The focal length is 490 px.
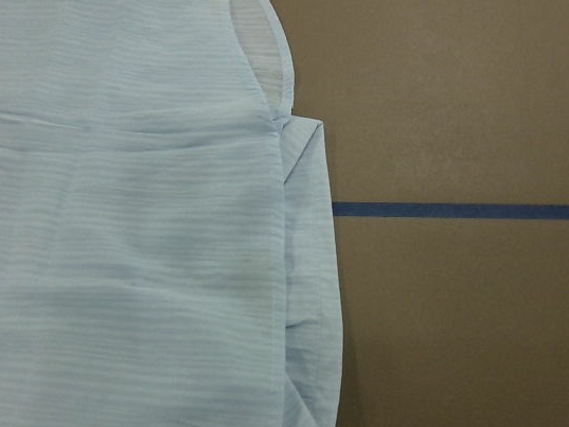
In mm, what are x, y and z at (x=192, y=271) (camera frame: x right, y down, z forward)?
(-56, 35, 299)

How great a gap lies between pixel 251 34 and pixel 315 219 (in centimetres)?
16.0

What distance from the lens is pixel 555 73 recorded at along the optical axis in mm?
335

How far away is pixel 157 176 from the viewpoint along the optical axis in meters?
0.331

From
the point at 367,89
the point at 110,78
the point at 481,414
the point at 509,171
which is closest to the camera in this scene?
the point at 481,414

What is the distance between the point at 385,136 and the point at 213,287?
0.150 meters

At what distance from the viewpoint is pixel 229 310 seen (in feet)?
0.945

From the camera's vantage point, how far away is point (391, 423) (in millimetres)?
258

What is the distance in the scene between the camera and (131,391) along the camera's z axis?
0.905 feet

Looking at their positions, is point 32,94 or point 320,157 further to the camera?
point 32,94

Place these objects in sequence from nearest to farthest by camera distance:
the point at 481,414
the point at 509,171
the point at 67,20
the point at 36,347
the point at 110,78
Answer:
the point at 481,414 → the point at 36,347 → the point at 509,171 → the point at 110,78 → the point at 67,20

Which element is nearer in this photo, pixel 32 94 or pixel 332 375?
pixel 332 375

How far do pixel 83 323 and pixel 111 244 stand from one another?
0.164ft

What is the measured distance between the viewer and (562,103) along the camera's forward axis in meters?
0.326

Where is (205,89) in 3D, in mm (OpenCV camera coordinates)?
(-57, -89, 355)

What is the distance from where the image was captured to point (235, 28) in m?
0.378

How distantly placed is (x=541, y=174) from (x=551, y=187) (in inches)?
0.40

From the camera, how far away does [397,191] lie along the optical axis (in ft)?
1.020

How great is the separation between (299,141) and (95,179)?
0.455 ft

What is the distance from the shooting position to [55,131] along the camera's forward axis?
353mm

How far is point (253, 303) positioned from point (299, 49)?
0.628 feet

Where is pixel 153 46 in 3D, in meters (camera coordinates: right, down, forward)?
(-0.099, -0.127, 0.378)
